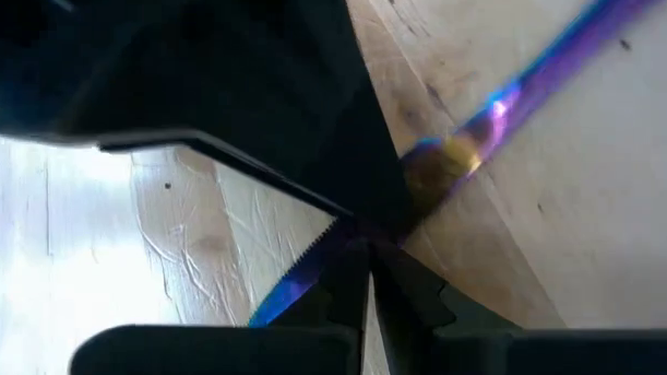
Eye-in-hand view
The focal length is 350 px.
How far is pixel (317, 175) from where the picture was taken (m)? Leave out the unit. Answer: 0.086
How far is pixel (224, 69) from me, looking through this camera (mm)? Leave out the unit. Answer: 62
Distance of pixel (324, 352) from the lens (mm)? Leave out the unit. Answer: 35
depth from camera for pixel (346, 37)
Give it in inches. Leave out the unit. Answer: 2.5
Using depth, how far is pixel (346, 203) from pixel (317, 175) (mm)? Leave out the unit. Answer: 14
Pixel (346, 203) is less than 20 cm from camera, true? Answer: Yep.
